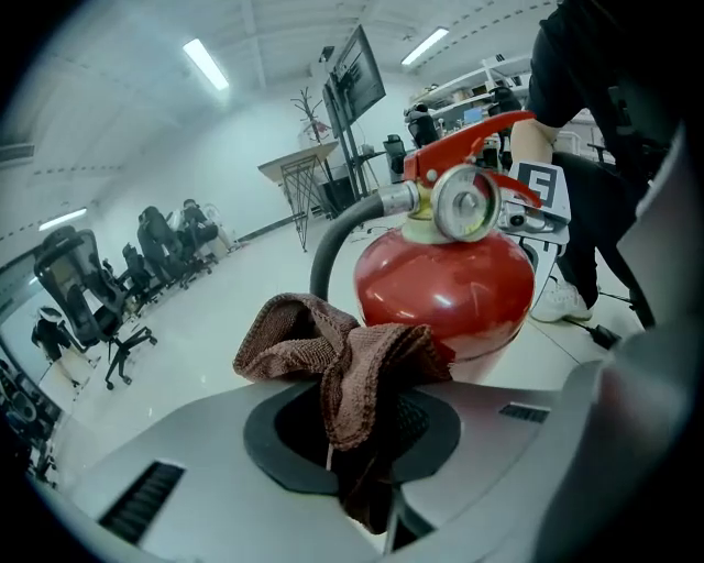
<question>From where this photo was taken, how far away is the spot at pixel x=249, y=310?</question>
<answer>around 84.9 centimetres</answer>
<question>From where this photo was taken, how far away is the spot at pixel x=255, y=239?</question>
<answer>around 287.9 centimetres</answer>
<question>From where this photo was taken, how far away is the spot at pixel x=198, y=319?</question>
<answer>around 93.4 centimetres</answer>
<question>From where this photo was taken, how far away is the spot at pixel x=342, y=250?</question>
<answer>around 119.2 centimetres</answer>
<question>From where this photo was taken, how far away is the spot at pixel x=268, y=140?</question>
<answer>around 236.3 centimetres</answer>
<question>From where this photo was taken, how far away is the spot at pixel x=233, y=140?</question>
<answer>around 215.5 centimetres</answer>
